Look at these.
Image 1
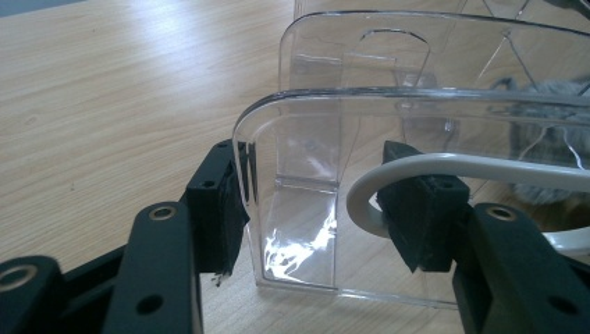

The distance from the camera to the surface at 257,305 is 17.2 cm.
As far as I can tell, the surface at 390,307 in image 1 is 17.3 cm from the camera.
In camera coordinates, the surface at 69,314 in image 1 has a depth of 6.1 cm.
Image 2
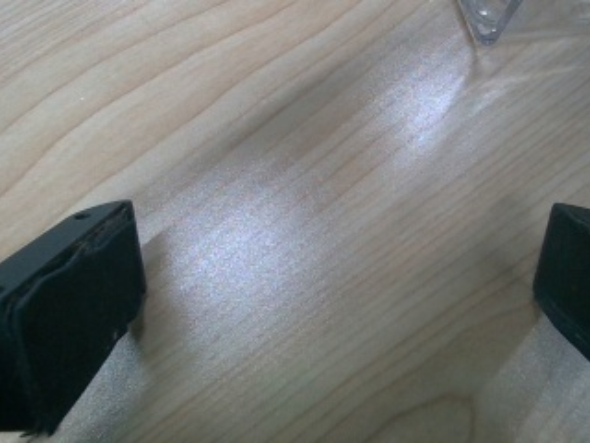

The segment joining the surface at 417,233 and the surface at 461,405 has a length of 4.1 cm.
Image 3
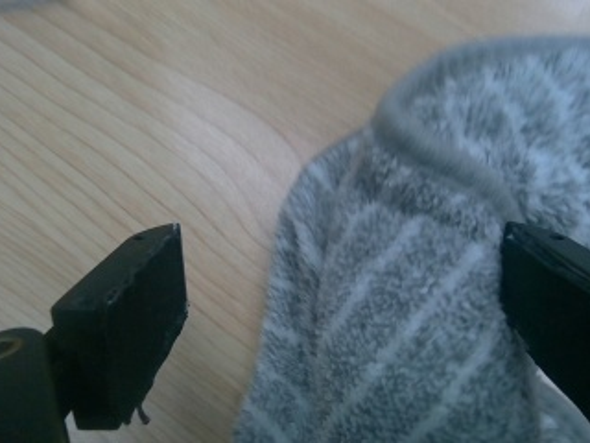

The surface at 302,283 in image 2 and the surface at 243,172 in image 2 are 3.3 cm apart.
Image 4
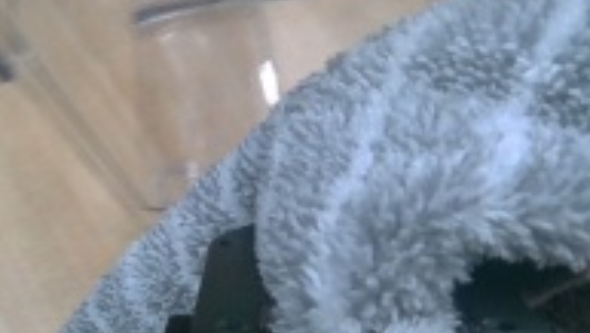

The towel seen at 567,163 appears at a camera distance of 8.1 cm.
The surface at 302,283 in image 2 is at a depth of 9.8 cm.
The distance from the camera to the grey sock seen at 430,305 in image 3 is 9.0 cm.
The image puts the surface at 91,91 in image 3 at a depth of 17.0 cm.
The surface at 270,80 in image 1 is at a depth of 29.5 cm.
